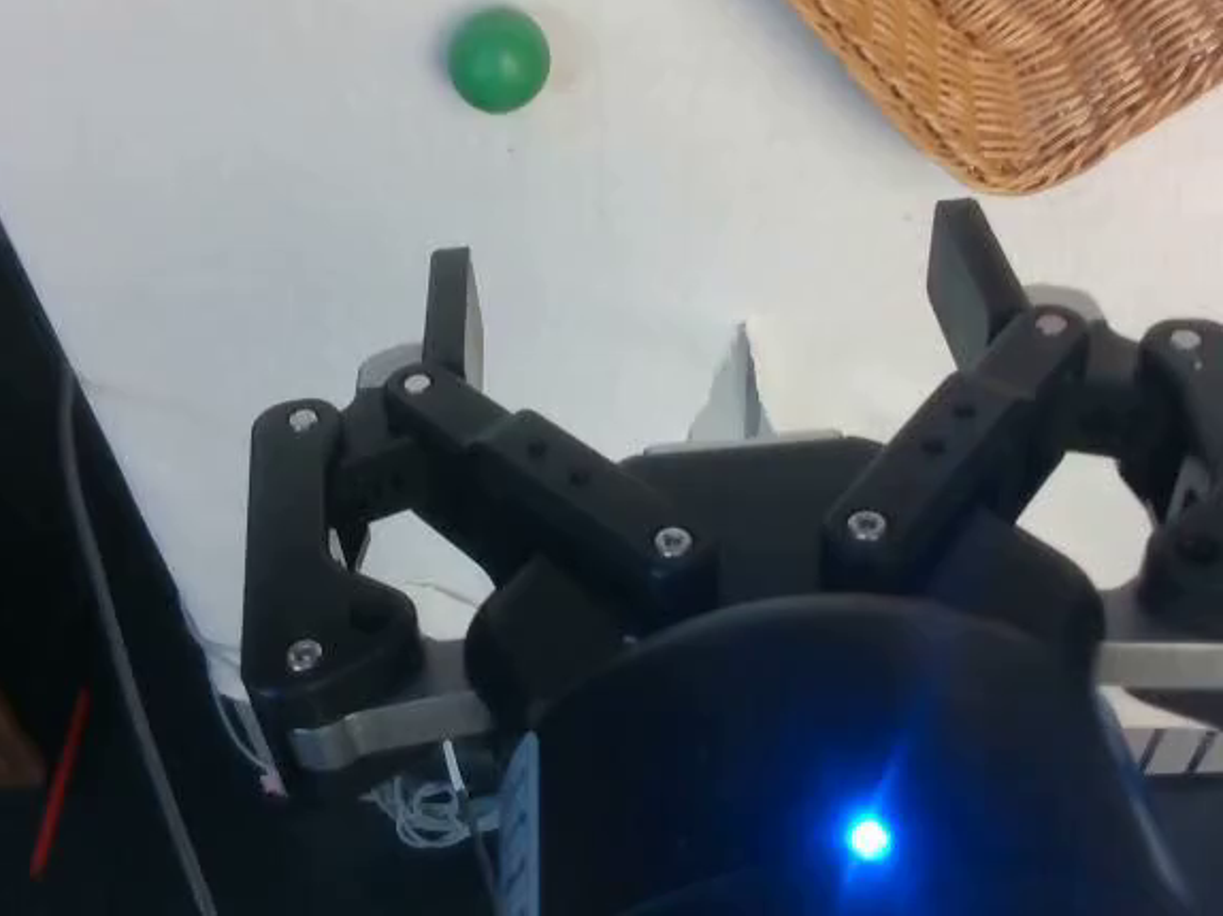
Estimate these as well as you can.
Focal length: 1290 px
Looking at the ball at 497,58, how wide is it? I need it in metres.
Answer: 0.044 metres
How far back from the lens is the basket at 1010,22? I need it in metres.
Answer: 0.552 metres
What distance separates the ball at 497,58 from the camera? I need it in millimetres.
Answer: 542 millimetres
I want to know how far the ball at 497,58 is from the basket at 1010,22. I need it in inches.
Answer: 8.6 inches
